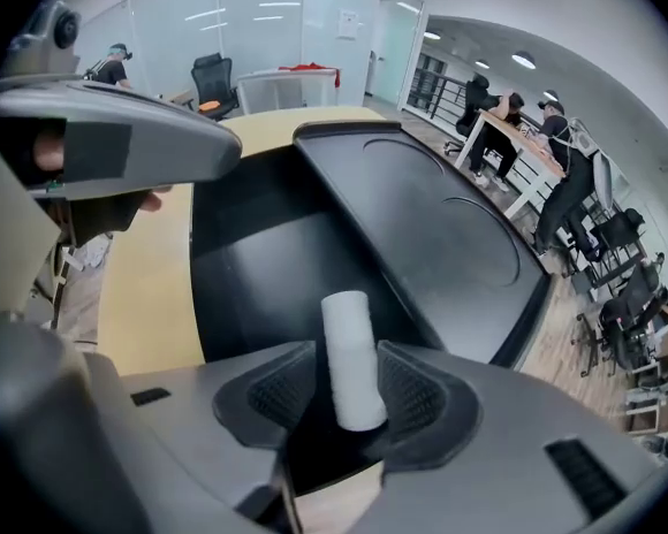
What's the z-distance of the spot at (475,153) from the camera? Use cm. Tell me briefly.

The estimated depth of the spot at (475,153) from the camera is 137.6 cm.

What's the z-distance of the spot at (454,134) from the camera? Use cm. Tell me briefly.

The estimated depth of the spot at (454,134) from the camera is 216.6 cm.

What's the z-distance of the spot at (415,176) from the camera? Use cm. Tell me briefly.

The estimated depth of the spot at (415,176) from the camera is 12.7 cm.

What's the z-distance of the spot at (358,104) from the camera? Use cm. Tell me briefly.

The estimated depth of the spot at (358,104) from the camera is 239.8 cm.

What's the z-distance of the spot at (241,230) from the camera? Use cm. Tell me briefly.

The estimated depth of the spot at (241,230) from the camera is 15.7 cm.

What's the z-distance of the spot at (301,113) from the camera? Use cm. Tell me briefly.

The estimated depth of the spot at (301,113) from the camera is 34.9 cm.

